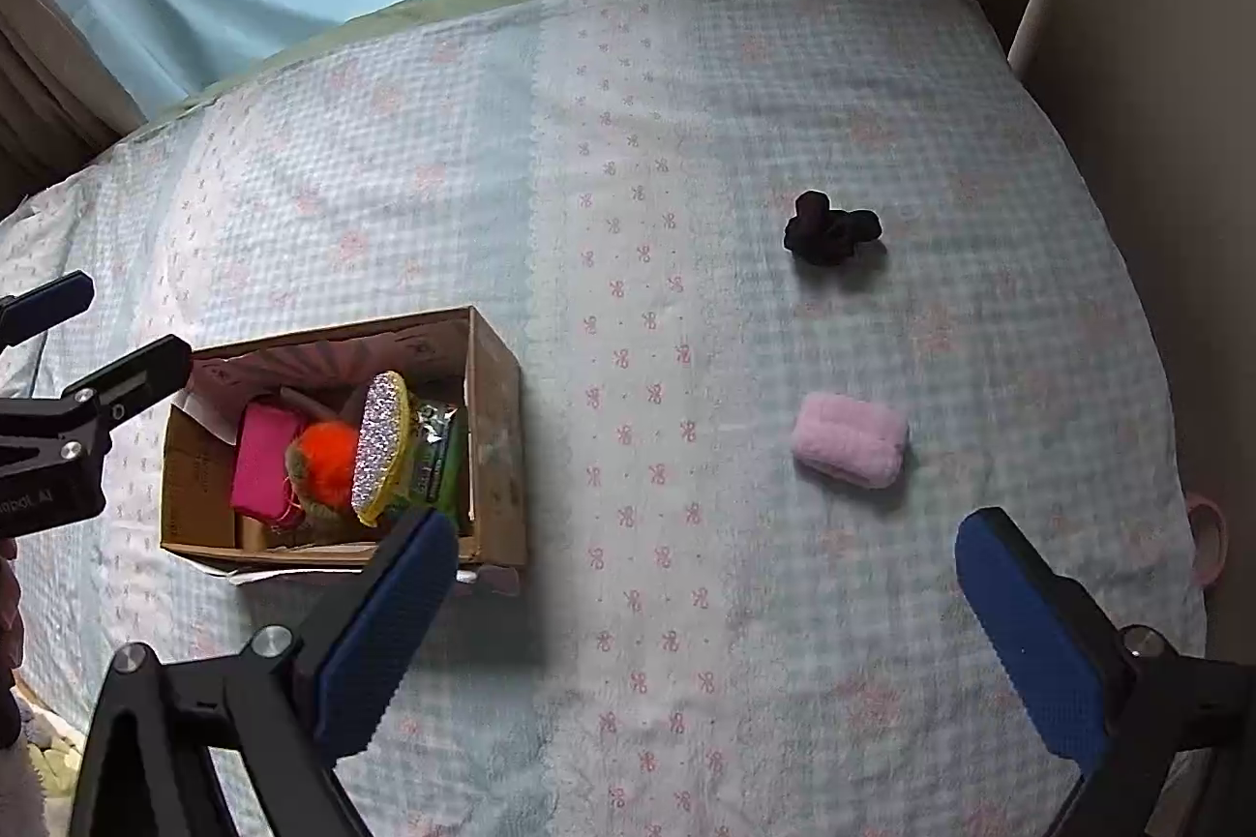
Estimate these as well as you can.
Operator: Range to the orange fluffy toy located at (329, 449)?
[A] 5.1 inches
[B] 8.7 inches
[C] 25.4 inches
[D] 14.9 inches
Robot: D
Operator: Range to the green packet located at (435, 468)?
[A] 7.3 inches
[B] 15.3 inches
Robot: B
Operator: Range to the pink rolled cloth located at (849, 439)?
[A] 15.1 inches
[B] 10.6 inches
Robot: A
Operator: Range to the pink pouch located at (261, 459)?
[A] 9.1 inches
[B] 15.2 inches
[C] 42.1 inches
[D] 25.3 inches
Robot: B
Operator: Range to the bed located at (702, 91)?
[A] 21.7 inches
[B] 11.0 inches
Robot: A
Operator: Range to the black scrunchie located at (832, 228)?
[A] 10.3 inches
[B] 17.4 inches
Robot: B
